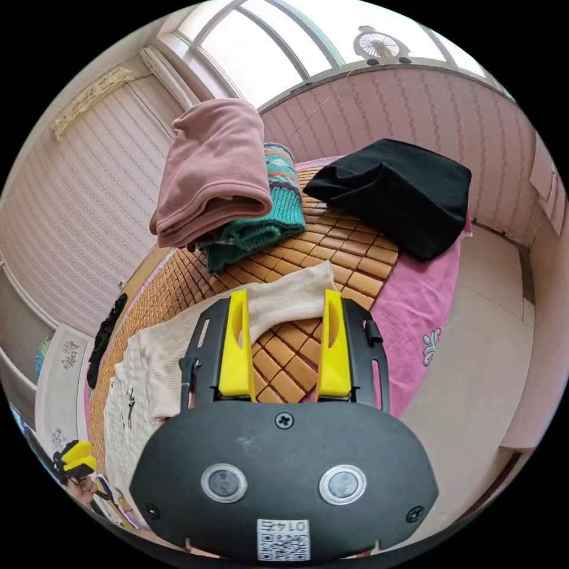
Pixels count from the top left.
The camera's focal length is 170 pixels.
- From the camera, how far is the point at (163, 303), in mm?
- The camera is 447 millimeters from the point at (163, 303).
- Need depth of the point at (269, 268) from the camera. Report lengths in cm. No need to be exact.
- That's 27 centimeters.
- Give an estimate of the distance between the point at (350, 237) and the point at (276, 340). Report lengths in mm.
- About 178 millimeters apart.
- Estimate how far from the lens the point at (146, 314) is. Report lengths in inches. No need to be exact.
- It's about 19 inches away.
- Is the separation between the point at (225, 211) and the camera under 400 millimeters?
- Yes.
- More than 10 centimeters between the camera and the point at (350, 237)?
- Yes.
